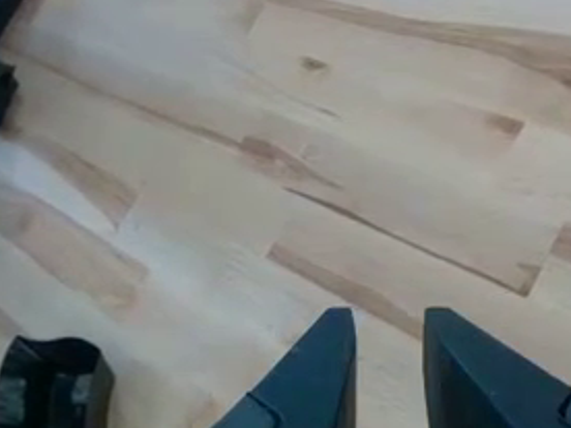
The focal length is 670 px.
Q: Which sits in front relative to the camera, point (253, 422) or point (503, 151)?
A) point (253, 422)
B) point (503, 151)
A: A) point (253, 422)
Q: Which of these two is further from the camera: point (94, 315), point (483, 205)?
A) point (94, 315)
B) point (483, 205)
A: A) point (94, 315)
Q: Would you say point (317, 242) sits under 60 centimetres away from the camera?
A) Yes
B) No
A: A) Yes
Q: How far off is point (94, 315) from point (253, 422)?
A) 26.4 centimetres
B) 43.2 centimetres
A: B) 43.2 centimetres
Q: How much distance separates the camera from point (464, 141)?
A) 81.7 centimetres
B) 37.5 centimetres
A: B) 37.5 centimetres
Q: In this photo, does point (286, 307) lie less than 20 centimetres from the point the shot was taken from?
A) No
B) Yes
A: A) No
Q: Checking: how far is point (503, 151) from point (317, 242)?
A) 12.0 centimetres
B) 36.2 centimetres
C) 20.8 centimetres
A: A) 12.0 centimetres
